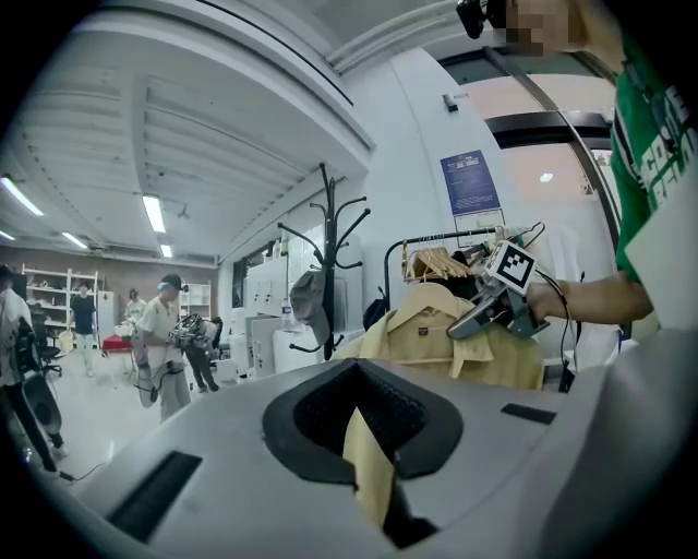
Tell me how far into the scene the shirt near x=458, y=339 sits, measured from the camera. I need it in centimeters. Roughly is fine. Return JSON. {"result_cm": 26}
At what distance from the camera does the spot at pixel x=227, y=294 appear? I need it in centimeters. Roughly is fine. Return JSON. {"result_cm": 408}
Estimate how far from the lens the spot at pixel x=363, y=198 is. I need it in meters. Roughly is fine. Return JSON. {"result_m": 0.72}
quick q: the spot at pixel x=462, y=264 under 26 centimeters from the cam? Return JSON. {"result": false}
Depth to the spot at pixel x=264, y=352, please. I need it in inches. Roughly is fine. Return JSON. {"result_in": 40}
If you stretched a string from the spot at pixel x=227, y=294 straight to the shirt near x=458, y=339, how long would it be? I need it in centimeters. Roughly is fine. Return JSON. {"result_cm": 537}
